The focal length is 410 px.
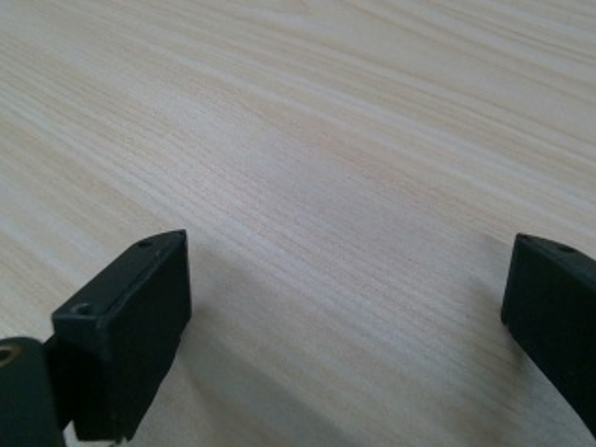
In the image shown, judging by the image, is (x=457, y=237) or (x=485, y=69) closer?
(x=457, y=237)

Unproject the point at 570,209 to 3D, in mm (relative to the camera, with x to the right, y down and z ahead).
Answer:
(81, -4, 117)

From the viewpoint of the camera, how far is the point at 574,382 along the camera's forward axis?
6.8 centimetres

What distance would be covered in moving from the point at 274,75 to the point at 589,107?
0.11 meters

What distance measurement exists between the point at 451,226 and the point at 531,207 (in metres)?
0.03

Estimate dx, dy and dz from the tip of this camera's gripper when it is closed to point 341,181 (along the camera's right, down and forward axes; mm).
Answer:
(2, -19, 12)

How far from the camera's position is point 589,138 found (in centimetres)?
13.0

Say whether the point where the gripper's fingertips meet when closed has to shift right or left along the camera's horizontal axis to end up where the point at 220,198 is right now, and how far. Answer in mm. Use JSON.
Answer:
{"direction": "left", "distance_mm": 34}

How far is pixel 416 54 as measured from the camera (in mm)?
151

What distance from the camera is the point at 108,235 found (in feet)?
0.38

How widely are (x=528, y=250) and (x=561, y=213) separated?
0.162 feet

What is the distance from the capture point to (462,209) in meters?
0.12

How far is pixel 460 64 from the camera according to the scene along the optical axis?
148 millimetres

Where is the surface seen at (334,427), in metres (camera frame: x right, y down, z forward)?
(0.008, 0.047, 0.092)

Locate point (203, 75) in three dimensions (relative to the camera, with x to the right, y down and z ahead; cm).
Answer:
(-3.4, -5.4, 14.7)

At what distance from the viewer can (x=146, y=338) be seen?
0.216 feet

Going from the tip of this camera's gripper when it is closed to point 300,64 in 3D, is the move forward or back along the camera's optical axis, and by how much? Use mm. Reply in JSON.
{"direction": "forward", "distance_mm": 37}

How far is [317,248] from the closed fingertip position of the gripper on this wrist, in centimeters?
0.6

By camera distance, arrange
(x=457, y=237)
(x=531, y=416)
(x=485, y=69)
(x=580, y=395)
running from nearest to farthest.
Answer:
1. (x=580, y=395)
2. (x=531, y=416)
3. (x=457, y=237)
4. (x=485, y=69)

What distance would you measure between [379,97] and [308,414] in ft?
0.34

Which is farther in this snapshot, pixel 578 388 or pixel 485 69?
pixel 485 69

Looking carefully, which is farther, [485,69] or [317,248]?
[485,69]

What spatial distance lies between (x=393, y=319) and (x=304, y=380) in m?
0.03

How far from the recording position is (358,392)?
9.5 centimetres

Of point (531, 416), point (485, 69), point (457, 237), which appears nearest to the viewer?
point (531, 416)

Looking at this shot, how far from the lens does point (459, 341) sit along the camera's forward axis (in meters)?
0.10

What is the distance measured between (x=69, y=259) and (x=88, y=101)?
61mm
